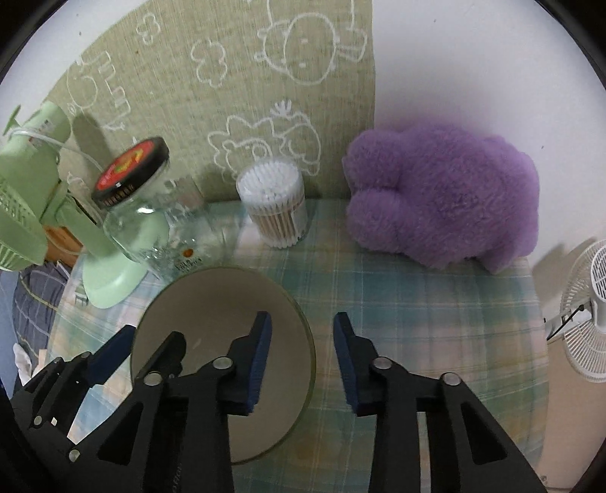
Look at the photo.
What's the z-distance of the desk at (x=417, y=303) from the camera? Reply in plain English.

The camera is 7.4 inches from the desk at (x=417, y=303).

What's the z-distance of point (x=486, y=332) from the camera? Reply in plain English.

The camera is 6.3 inches from point (x=486, y=332).

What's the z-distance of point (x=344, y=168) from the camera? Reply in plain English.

The camera is 7.8 inches from point (x=344, y=168).

